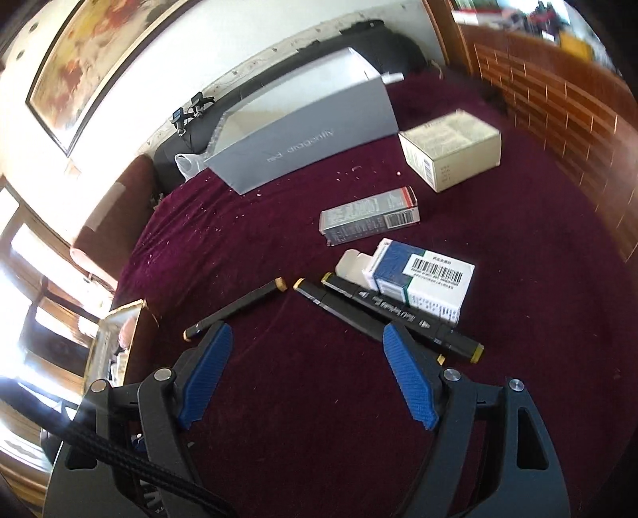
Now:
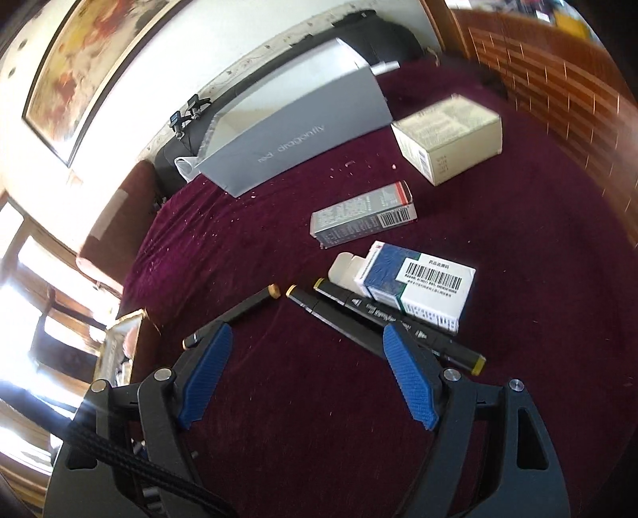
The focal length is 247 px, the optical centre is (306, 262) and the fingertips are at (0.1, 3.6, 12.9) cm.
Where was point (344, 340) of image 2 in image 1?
[350, 330]
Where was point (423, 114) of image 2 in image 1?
[429, 126]
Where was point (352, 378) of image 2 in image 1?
[358, 367]
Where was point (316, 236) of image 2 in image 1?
[325, 233]
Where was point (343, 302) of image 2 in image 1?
[351, 294]
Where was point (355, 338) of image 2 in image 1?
[362, 327]
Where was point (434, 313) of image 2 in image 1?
[437, 304]
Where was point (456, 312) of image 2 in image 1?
[457, 302]
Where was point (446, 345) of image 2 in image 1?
[447, 335]
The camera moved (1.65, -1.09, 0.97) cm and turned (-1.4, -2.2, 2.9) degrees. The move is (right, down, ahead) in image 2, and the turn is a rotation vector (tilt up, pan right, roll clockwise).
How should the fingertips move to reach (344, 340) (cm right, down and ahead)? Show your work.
In image 1: (350, 330)
Lens distortion: small
Without the rotation = (350, 330) rotated by (1.4, 2.2, -2.9) degrees = (363, 322)
Shift in x = 363 - 344 = 19 px
Pixels from centre = 363 - 306 = 57 px
Depth = (focal length * move right - pixels from centre * move ahead) / shift = (247 * 1.65 - 57 * 0.97) / 19 = (407.55 - 55.29) / 19 = 352.26 / 19 = 18.5 cm
Right of the camera ~ 2.9 cm
Down from the camera ~ 6.1 cm
Offset = (right, down, depth) - fingertips = (2.9, 6.1, 18.5) - (0.1, 3.6, 12.9) = (2.8, 2.5, 5.6) cm
Would closing now pinch that exact spot? no
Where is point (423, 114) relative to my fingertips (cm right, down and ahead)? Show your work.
In image 1: (429, 126)
Lens distortion: too large to triangulate
Depth by eye ~ 20.4 cm
Right of the camera ~ 12.4 cm
Down from the camera ~ -15.7 cm
Offset = (right, down, depth) - fingertips = (12.4, -15.7, 20.4) - (0.1, 3.6, 12.9) = (12.3, -19.3, 7.5) cm
Would closing now pinch that exact spot? no
